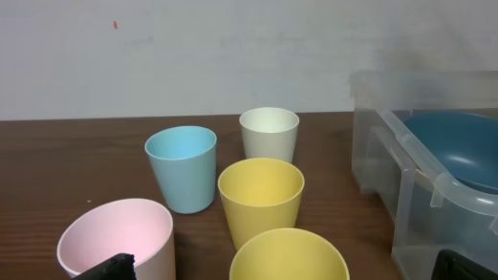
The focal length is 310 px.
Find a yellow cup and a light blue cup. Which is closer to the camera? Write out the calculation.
Yellow cup: at (260, 183), depth ~ 31.8 cm
Light blue cup: at (182, 147), depth ~ 36.5 cm
Depths: 31.8 < 36.5
Closer: yellow cup
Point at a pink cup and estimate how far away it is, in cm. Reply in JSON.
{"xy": [126, 226], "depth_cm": 25.9}
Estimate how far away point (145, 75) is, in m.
0.546
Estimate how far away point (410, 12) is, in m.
0.530
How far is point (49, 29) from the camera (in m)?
0.496
